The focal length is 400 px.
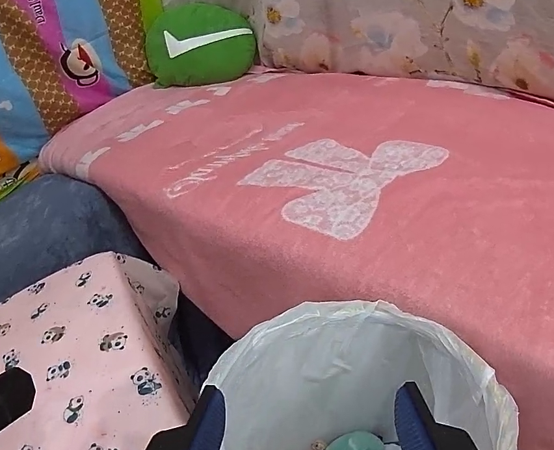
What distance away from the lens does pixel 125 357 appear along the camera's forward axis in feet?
1.27

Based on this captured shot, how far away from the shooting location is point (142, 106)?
1.09 m

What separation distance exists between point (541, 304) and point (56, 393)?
49.5cm

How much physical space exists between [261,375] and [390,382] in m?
0.14

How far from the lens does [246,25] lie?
1.20 metres

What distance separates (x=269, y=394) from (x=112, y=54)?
1.14 meters

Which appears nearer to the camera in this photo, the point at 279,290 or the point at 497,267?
the point at 497,267

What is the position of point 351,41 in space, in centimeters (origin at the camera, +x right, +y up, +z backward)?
(18.7, 50.3, -100.0)

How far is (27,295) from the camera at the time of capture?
523 millimetres

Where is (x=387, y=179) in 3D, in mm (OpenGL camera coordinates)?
(144, 63, -519)

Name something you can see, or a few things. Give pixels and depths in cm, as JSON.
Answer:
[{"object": "white-lined trash bin", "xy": [457, 353], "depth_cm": 30.6}]

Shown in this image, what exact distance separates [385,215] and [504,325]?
0.632ft

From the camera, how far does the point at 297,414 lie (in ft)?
1.36

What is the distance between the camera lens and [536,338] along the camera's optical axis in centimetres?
27.9

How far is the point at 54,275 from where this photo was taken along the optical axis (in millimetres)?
554

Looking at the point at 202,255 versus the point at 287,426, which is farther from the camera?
the point at 202,255

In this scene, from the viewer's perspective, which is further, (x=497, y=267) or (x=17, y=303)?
(x=17, y=303)

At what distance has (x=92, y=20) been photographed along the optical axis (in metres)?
1.01
